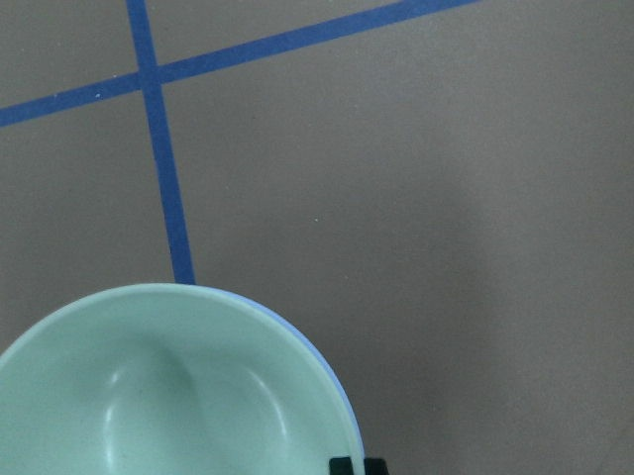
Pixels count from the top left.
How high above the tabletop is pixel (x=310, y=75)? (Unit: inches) 0
